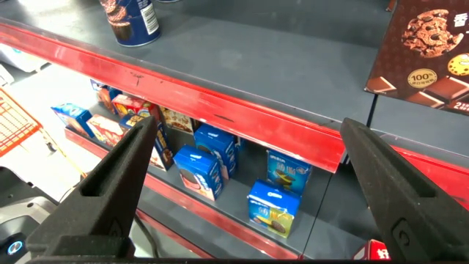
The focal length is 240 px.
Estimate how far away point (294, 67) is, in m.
0.285
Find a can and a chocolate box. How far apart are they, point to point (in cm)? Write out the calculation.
Can: at (133, 20), depth ≈ 32.2 cm
Chocolate box: at (419, 75), depth ≈ 20.5 cm
Difference in the image plane ≈ 31.5 cm
Depth difference = 32.2 - 20.5 = 11.7 cm
Straight-line distance = √(difference in the image plane² + depth difference²) = √(31.5² + 11.7²) = 33.6 cm
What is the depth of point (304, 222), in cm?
58.7
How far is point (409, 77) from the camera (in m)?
0.211
